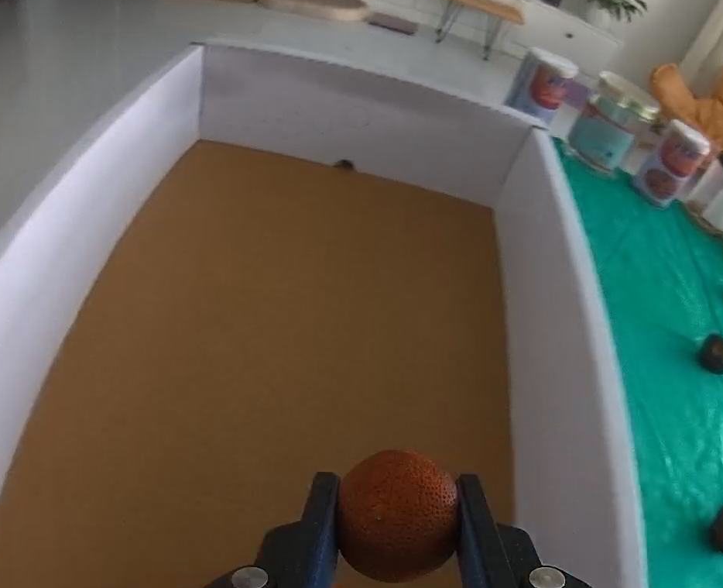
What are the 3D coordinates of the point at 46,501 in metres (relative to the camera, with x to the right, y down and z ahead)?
(-0.170, 0.101, 0.195)

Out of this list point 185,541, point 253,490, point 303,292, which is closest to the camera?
point 185,541

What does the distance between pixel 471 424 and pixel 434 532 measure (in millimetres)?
192

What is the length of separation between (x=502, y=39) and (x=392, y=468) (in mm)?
2887

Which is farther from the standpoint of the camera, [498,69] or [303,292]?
[498,69]

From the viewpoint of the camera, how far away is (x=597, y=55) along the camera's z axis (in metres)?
2.33

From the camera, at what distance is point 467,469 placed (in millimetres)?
262

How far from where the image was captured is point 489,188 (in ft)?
1.39

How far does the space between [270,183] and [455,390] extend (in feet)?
0.74

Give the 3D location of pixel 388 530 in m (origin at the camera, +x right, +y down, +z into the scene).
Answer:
(0.006, 0.054, 0.100)

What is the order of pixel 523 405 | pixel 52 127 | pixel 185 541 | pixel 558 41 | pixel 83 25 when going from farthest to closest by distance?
pixel 558 41 → pixel 83 25 → pixel 52 127 → pixel 523 405 → pixel 185 541

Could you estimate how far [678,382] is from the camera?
35.8cm

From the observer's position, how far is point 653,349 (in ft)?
1.24

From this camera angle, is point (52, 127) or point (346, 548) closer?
point (346, 548)

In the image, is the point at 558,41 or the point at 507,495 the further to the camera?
the point at 558,41

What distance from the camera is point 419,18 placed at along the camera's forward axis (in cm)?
243.2

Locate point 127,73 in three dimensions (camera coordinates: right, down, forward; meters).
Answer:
(-0.940, -0.913, 1.619)

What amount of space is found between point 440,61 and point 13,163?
1.91 metres

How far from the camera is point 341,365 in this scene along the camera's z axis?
291 millimetres

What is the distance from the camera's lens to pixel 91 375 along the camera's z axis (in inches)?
9.77

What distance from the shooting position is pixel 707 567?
0.795ft

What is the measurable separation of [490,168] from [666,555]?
34.7cm

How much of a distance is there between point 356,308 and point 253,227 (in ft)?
0.34
